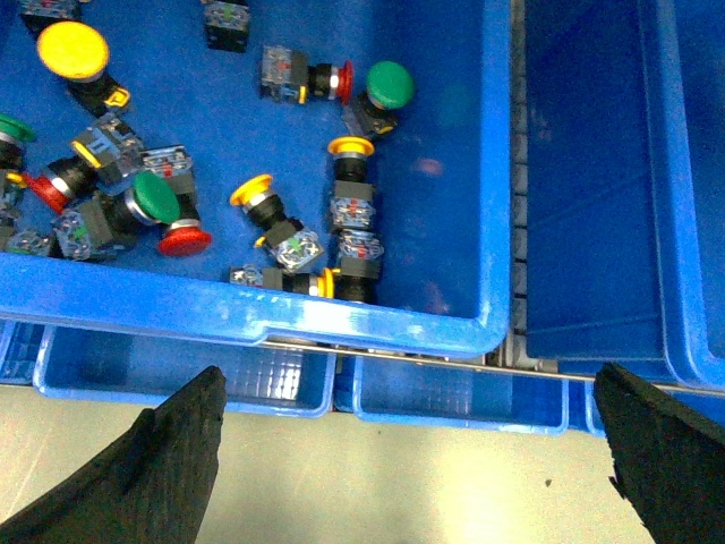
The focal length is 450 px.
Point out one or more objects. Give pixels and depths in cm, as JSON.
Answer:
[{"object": "yellow button", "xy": [74, 51], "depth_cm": 28.7}]

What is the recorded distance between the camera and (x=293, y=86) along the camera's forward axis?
373 millimetres

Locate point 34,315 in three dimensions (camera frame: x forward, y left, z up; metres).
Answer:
(0.174, 0.127, -0.015)

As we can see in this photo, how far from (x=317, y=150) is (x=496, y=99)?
0.587 feet

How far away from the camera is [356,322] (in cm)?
20.8

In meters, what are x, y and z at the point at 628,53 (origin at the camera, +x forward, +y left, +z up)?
(0.332, -0.198, 0.167)

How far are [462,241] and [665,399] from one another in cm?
17.4

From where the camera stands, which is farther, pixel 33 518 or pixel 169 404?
pixel 169 404

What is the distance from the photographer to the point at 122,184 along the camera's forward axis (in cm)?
33.1

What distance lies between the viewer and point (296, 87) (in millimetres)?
375

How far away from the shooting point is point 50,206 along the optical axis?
31.2cm

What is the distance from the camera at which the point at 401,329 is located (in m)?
0.213

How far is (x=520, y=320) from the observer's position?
0.429 m

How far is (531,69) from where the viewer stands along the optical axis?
466 millimetres

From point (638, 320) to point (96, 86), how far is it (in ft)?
1.319

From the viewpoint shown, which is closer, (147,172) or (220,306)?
(220,306)

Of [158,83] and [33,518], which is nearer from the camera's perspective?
[33,518]

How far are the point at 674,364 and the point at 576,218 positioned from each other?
0.146 m
